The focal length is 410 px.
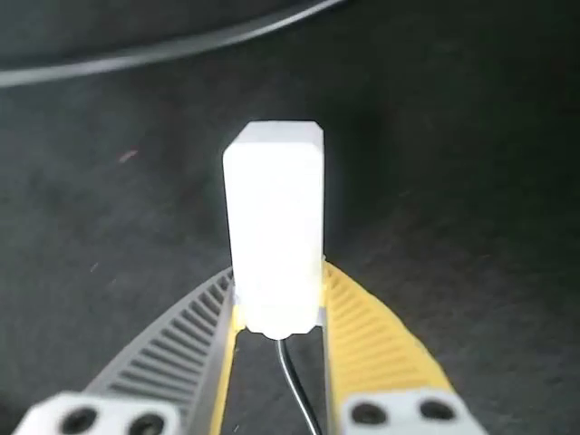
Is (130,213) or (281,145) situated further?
(130,213)

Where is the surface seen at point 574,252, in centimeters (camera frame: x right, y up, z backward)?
(8.7, -1.2, -12.2)

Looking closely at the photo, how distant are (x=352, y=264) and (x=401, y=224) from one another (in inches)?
0.75

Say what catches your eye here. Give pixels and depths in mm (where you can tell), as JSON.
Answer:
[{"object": "white outlet socket", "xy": [274, 208], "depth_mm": 97}, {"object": "black cable", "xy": [180, 50]}]

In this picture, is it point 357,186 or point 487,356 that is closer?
point 357,186

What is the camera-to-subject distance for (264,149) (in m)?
0.09

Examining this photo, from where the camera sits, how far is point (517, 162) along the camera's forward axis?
112 mm

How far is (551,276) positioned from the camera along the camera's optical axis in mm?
126

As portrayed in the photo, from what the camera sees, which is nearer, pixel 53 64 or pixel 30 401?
pixel 53 64

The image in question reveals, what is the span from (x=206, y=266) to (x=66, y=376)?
7.1 centimetres

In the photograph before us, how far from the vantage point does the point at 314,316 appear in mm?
110

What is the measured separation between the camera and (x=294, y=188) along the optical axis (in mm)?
94

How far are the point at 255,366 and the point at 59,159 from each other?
91mm

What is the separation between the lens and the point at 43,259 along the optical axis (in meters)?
0.13

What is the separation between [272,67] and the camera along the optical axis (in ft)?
0.34

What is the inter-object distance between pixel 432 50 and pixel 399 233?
50 millimetres

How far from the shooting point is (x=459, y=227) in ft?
0.39

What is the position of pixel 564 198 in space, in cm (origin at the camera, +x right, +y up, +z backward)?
(7.9, 0.4, -11.6)
